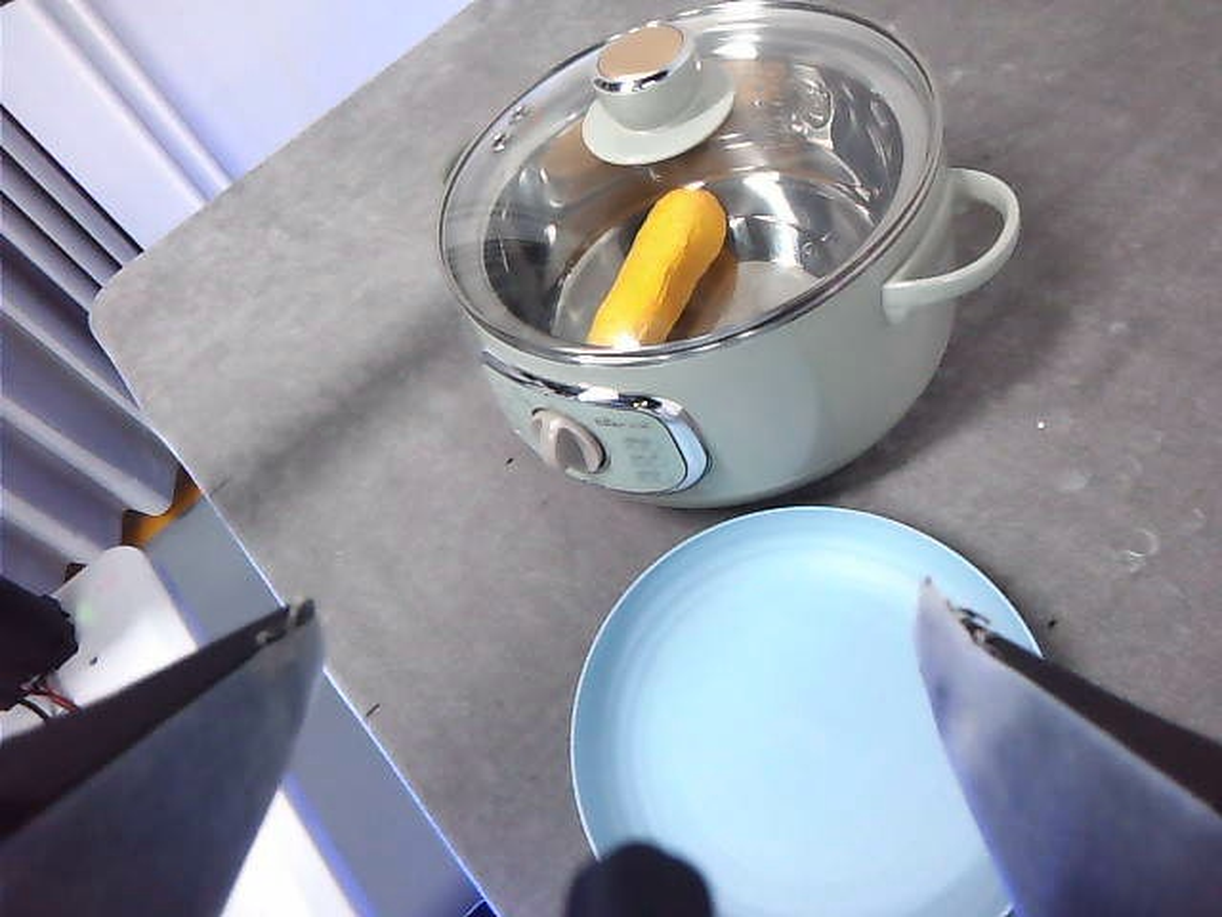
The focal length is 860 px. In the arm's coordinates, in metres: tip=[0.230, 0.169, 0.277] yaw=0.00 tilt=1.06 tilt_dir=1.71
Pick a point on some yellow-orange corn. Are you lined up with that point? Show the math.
Yellow-orange corn: pixel (659, 264)
Going straight down, the gripper lands: below the image
Error right in the image ≈ -0.023 m
Error up in the image ≈ 0.295 m
Image right, in the arm's axes = (cos(yaw), sin(yaw)) = (cos(0.00), sin(0.00)) = (1.000, 0.000)
Image up, in the arm's axes = (-sin(yaw), cos(yaw)) = (0.000, 1.000)
Move = error right × image right + error up × image up = -0.023 × (1.000, 0.000) + 0.295 × (0.000, 1.000) = (-0.023, 0.295) m
Target = tip + move = (0.230, 0.169) + (-0.023, 0.295) = (0.207, 0.464) m
Length of the move = √((-0.023)² + 0.295²) = 0.296 m
Lined up (within 0.02 m)? 0.296 ≥ 0.02, so no
